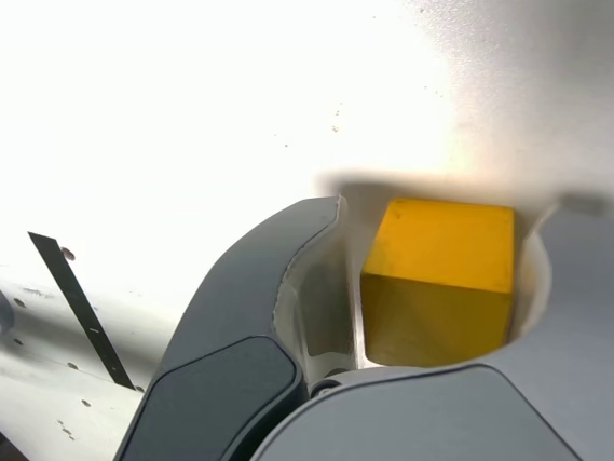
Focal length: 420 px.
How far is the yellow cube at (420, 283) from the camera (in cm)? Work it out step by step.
Real size: about 3.8 cm
Endpoints: (362, 280), (511, 288)
Size in pixels = sqrt((511 - 362)^2 + (288 - 280)^2) = 149 px
Depth = focal length * real size / size in pixels = 420 * 3.8 / 149 = 10.7 cm
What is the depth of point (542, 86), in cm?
11.0
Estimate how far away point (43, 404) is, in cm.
42.0
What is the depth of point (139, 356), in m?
0.285
